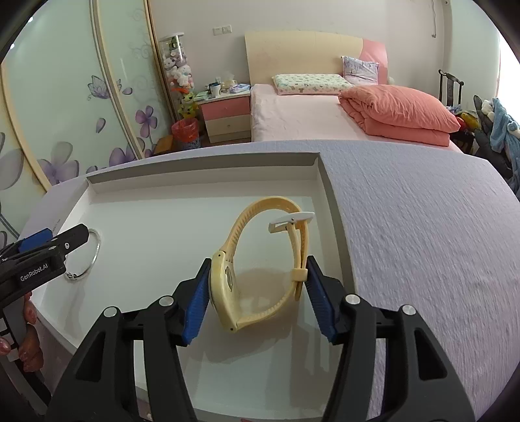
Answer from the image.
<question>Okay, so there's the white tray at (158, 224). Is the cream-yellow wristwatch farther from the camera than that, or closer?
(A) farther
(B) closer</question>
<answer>B</answer>
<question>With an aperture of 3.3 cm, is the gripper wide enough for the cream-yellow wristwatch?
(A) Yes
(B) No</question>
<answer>B</answer>
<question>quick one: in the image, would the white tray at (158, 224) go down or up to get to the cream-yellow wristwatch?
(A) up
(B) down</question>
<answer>B</answer>
